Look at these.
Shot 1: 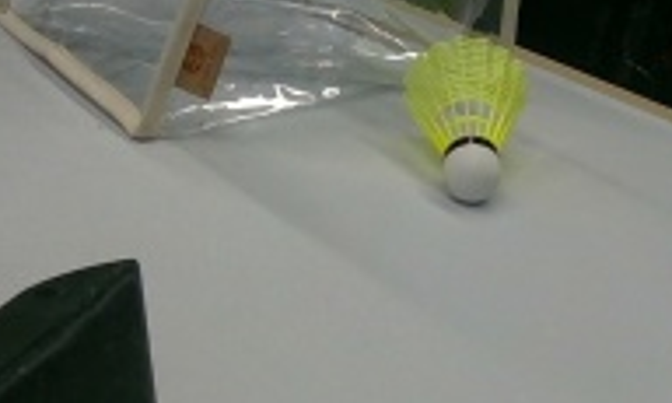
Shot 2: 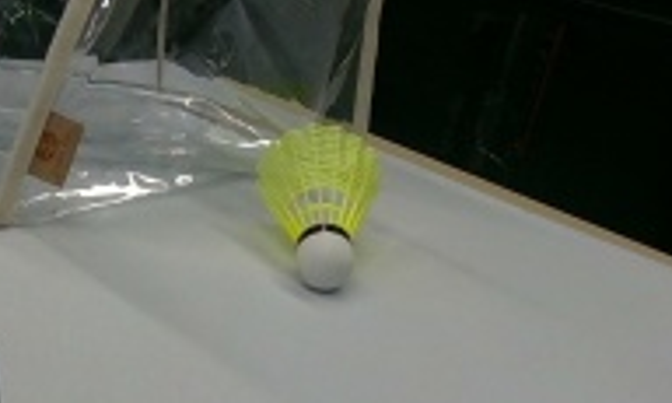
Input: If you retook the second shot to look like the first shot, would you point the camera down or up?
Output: down
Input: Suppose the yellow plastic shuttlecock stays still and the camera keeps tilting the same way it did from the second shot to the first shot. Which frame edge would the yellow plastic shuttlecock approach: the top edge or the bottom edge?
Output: the top edge
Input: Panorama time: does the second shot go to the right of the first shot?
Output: yes
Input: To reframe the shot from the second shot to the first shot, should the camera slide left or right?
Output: left
